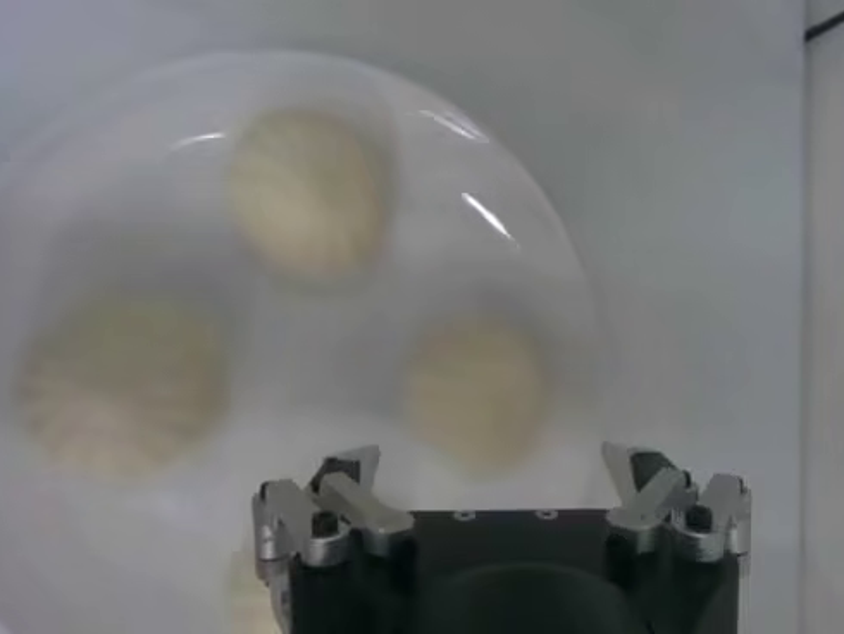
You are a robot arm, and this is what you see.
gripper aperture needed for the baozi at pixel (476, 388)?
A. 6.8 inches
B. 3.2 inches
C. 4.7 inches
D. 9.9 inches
B. 3.2 inches
